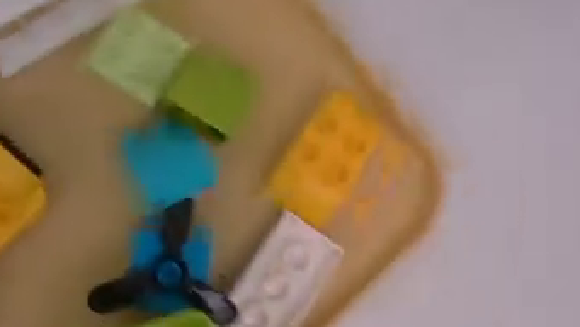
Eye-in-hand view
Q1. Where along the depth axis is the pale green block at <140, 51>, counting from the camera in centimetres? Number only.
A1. 27.7

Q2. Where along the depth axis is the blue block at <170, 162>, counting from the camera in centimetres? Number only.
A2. 27.6

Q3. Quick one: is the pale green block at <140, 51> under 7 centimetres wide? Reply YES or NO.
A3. YES

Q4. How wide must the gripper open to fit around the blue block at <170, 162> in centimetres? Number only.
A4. 3.4

